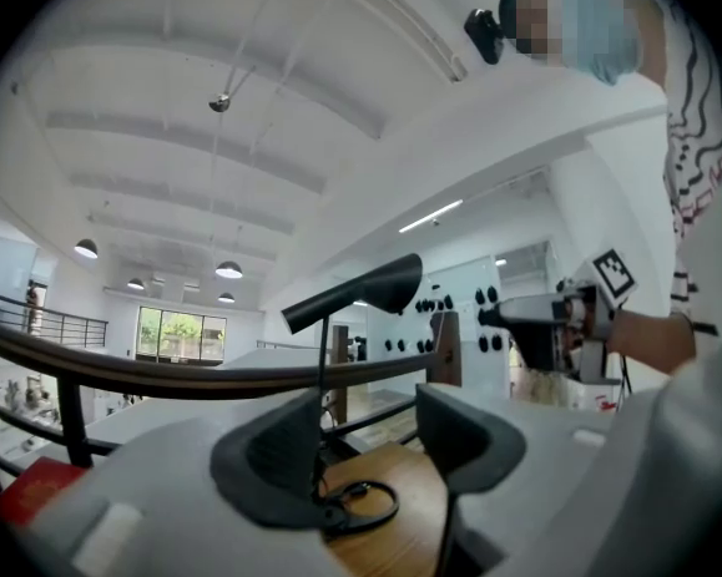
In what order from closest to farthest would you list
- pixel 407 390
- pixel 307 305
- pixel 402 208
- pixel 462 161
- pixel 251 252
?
pixel 307 305, pixel 462 161, pixel 402 208, pixel 407 390, pixel 251 252

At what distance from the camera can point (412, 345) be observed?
364.1 cm

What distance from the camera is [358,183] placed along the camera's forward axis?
2.281m

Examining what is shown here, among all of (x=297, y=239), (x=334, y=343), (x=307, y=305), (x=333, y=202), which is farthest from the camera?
(x=297, y=239)

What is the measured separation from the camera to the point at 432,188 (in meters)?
1.362

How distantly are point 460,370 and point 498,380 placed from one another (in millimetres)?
1990

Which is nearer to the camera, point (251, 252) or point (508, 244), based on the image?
point (508, 244)

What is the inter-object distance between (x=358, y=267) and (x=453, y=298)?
7.010ft

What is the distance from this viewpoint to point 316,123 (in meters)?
2.003

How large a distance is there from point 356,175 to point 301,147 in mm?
981

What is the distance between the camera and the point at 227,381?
0.361 m

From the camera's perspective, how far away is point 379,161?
1.996 metres

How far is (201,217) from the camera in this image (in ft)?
10.729

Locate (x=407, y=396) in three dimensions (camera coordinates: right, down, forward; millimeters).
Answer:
(894, 2096, 3259)

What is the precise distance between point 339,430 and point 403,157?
2196 mm

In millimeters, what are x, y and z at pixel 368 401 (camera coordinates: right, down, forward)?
(134, 2015, 3013)

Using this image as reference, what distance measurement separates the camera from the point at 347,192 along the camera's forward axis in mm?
2479

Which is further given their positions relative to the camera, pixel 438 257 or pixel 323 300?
pixel 438 257

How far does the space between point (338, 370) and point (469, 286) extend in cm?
301.9

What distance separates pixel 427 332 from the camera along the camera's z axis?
3.423 m

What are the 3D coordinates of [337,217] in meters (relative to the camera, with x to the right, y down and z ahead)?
(-0.333, -1.008, 2.561)

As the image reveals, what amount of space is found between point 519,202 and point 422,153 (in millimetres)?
2174

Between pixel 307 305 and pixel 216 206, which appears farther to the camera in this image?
pixel 216 206
